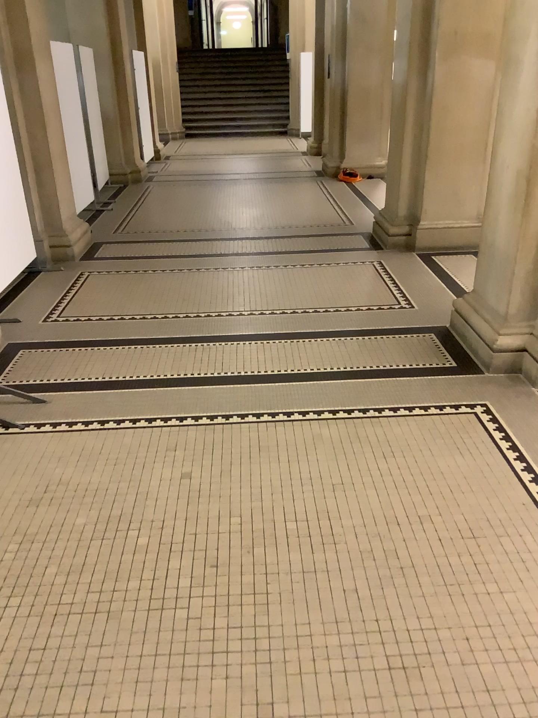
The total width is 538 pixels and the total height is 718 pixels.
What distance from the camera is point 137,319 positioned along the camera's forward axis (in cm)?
438

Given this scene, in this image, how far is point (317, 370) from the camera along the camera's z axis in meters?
3.58

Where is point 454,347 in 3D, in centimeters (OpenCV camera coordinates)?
(119, -2, 382)

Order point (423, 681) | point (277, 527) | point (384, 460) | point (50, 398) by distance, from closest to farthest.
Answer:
point (423, 681) → point (277, 527) → point (384, 460) → point (50, 398)

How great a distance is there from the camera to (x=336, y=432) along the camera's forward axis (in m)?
2.97

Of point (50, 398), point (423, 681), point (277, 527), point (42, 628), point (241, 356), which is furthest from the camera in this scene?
point (241, 356)

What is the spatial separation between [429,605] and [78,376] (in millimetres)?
2423

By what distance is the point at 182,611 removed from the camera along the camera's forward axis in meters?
1.99

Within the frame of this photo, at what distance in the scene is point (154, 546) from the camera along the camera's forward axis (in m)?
2.26

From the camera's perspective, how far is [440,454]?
277 centimetres

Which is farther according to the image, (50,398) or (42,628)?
(50,398)

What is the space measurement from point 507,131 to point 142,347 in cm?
254

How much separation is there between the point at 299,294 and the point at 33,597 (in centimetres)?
313

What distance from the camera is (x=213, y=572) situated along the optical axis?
2.14 m

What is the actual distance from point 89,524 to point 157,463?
18.4 inches

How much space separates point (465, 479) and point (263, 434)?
97cm

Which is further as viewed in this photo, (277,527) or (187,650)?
(277,527)

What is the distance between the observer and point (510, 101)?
10.6ft

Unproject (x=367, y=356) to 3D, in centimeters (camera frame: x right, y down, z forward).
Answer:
(62, 3, 373)

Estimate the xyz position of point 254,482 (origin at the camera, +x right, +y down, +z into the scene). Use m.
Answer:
(-0.06, 0.58, 2.62)

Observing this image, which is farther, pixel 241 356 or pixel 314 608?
pixel 241 356

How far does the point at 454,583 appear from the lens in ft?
6.78

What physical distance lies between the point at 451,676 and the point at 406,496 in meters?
0.82
